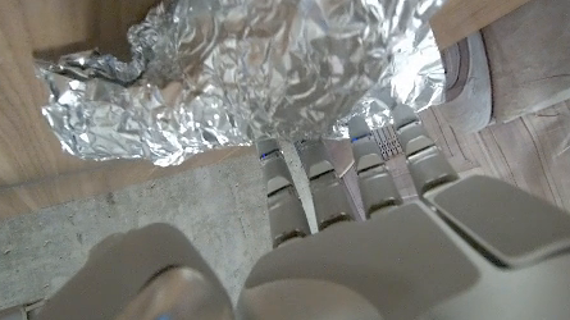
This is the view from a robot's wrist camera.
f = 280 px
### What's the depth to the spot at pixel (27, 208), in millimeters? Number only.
481

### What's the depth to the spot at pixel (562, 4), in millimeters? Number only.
323

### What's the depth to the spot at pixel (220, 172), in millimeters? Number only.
731

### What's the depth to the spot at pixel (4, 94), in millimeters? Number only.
174

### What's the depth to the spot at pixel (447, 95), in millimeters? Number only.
452

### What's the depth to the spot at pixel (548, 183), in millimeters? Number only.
371

